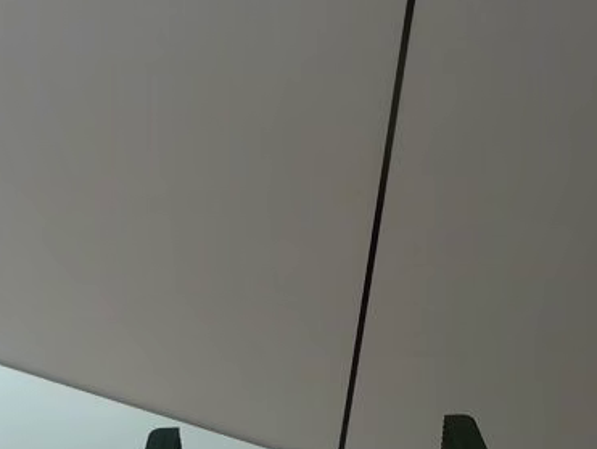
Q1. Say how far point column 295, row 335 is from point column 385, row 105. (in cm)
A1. Approximately 17.0 cm

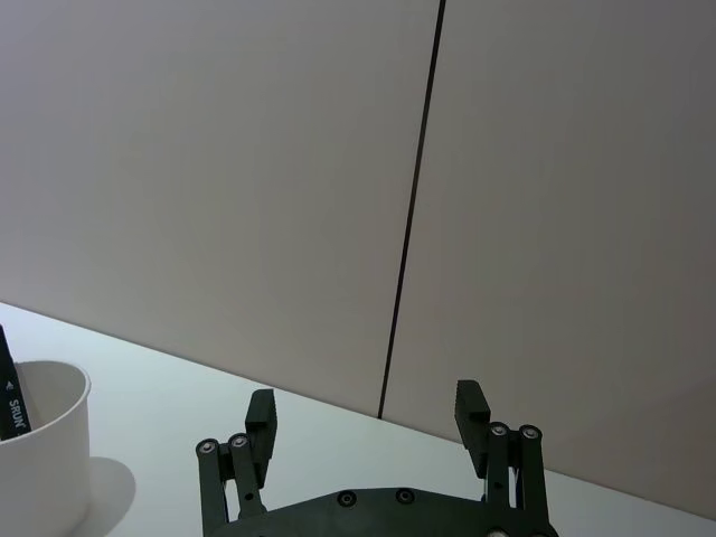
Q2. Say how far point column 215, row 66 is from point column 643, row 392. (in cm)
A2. Approximately 46.6 cm

